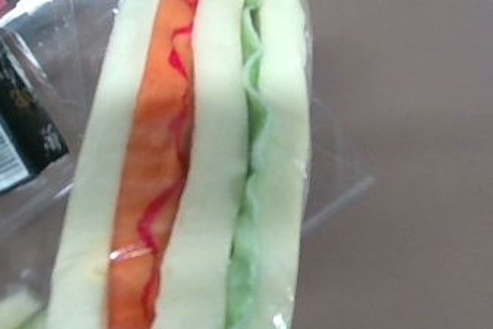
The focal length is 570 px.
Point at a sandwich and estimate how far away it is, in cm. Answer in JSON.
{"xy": [170, 319], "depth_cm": 9.6}
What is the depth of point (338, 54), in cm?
37.5
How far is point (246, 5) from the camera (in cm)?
12.7
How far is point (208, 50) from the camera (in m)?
0.119
